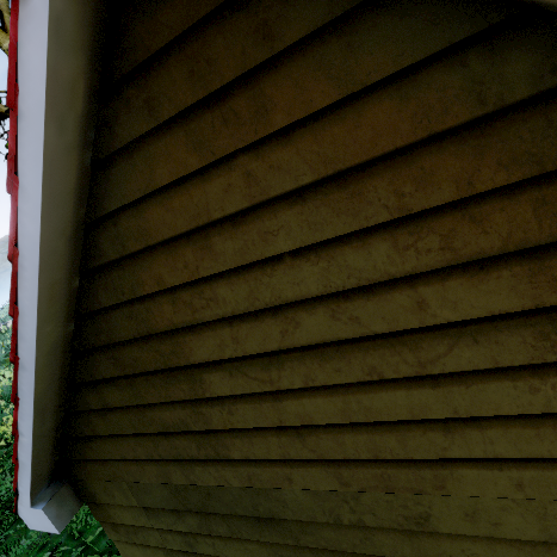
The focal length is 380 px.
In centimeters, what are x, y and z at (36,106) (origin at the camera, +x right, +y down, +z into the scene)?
(-100, -71, 147)

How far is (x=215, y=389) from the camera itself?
7.67 feet

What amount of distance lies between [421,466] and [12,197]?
2.44 m

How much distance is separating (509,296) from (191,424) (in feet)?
6.60

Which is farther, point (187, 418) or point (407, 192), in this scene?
point (187, 418)

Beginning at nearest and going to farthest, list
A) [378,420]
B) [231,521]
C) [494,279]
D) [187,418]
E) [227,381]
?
[494,279]
[378,420]
[227,381]
[187,418]
[231,521]

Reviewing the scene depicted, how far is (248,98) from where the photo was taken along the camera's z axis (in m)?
1.48

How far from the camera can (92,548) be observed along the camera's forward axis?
7.50 metres

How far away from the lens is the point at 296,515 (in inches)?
102

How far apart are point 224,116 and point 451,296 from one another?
1.19 metres

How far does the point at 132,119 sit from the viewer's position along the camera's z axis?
1.68 meters

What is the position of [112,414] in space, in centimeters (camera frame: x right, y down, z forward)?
(-125, 100, 287)

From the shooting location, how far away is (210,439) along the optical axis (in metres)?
2.59

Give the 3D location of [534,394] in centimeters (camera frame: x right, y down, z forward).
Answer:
(106, 47, 168)

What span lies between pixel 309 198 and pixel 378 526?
6.48 ft

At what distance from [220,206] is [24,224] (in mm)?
990

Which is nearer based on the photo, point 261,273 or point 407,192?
point 407,192

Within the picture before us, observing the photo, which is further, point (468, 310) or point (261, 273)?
point (261, 273)

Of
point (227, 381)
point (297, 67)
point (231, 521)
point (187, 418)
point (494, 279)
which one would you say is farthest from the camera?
point (231, 521)

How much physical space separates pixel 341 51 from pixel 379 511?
236 cm

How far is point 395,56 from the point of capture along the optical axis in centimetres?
126

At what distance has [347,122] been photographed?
141 cm

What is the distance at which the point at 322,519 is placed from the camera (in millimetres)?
2512
